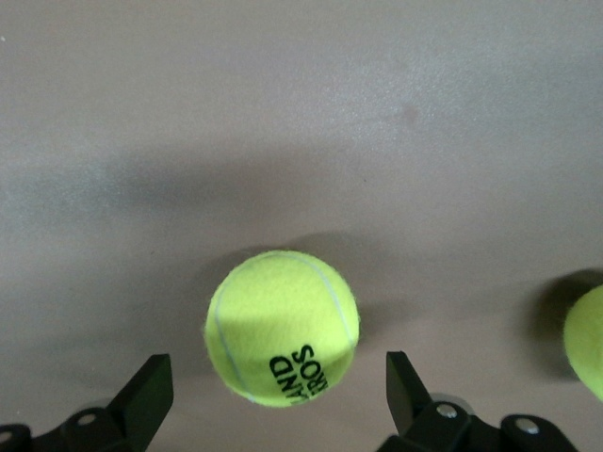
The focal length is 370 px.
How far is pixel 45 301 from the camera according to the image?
193mm

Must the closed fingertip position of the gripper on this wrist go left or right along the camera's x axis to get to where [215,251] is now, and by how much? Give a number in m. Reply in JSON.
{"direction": "left", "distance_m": 0.035}

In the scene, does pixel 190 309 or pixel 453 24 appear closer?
pixel 453 24

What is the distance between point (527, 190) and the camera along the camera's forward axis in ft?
0.601

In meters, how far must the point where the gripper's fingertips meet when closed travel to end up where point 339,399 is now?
0.066

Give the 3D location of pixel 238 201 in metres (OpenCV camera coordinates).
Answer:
(-0.033, -0.013, 0.183)

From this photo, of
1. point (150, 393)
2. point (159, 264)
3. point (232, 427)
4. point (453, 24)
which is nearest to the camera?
point (150, 393)

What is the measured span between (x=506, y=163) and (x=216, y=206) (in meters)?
0.146

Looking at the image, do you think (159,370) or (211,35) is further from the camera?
(211,35)

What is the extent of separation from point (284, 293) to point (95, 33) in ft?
0.484

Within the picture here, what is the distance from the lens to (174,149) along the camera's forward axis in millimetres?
178

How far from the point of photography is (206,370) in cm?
20.2

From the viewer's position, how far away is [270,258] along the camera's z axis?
0.154m

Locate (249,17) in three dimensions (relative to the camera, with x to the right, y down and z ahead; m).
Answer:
(-0.025, -0.096, 0.166)

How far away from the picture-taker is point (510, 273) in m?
0.192

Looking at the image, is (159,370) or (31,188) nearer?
(159,370)

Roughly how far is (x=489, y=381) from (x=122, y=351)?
206 mm

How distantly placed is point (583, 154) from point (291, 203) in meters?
0.147

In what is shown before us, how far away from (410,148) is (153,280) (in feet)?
0.485

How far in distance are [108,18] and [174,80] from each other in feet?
0.129

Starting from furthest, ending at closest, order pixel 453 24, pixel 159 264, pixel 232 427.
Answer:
pixel 232 427 → pixel 159 264 → pixel 453 24

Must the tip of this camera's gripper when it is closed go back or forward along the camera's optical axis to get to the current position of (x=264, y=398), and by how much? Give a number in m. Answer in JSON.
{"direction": "back", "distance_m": 0.022}

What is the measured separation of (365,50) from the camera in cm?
16.9

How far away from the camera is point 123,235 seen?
18.6cm

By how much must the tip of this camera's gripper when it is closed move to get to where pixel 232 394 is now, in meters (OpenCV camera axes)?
(-0.030, 0.035, 0.042)

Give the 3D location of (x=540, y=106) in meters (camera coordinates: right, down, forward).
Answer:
(0.114, -0.058, 0.175)

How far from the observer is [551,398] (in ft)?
0.683
